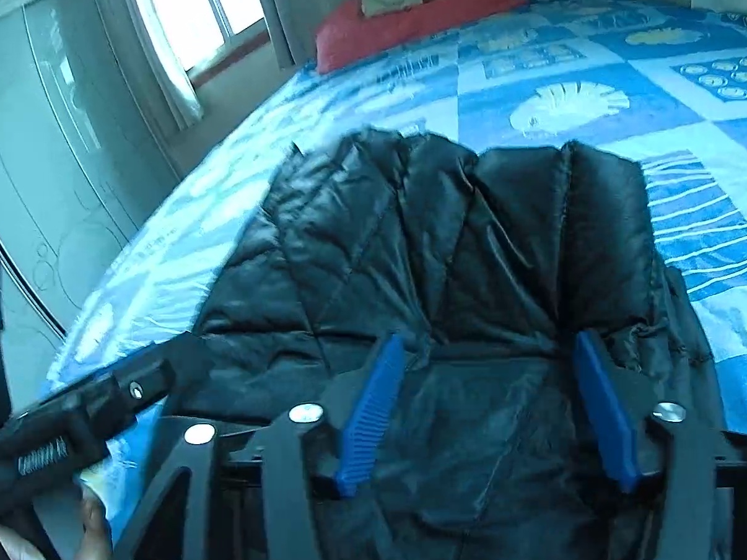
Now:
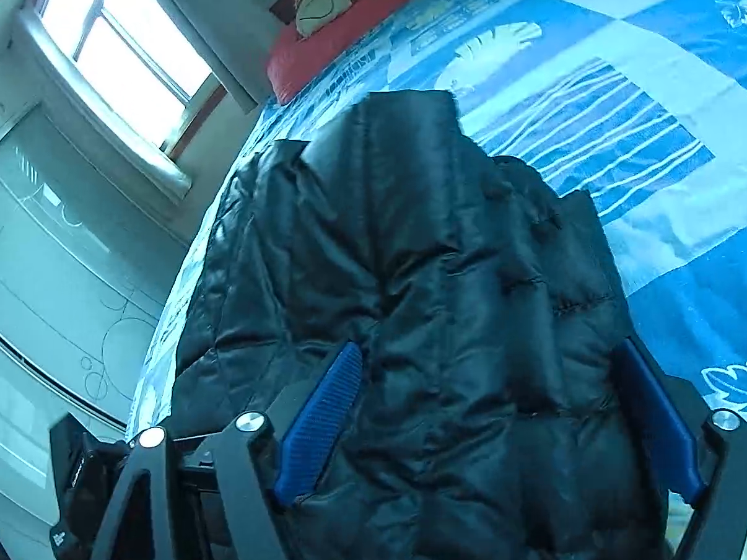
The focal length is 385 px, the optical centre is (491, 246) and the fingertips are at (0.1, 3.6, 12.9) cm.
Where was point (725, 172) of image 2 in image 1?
out of view
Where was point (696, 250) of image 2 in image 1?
out of view
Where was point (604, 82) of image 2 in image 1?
[694, 177]
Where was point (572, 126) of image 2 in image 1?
[661, 206]
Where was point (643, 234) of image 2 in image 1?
[718, 320]
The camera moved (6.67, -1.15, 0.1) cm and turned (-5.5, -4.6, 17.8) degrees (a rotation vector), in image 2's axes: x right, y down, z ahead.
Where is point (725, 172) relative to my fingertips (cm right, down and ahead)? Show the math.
Match in image 1: out of view, so can't triangulate
Estimated depth ≈ 15.0 cm
Right of the camera ≈ 10.7 cm
Down from the camera ≈ -3.4 cm
From the fingertips = (right, down, depth) - fingertips = (10.7, -3.4, 15.0) - (0.1, 3.6, 12.9) = (10.6, -7.0, 2.1) cm
Between the fingers? no
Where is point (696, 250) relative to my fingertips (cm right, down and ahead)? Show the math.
Match in image 1: out of view, so can't triangulate
Estimated depth ≈ 14.0 cm
Right of the camera ≈ 8.3 cm
Down from the camera ≈ 0.2 cm
From the fingertips = (right, down, depth) - fingertips = (8.3, 0.2, 14.0) - (0.1, 3.6, 12.9) = (8.2, -3.4, 1.1) cm
Between the fingers? no
